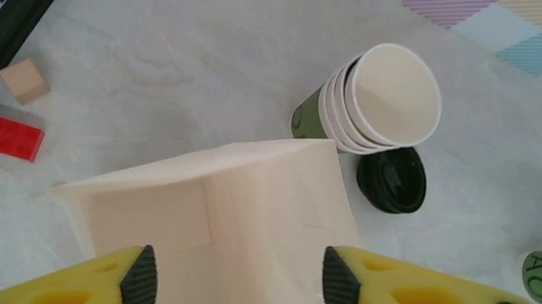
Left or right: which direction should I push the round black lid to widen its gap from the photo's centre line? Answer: right
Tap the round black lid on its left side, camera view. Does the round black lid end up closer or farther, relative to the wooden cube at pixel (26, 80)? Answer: farther
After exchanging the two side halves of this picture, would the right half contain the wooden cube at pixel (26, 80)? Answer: yes
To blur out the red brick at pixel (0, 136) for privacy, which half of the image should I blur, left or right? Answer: left
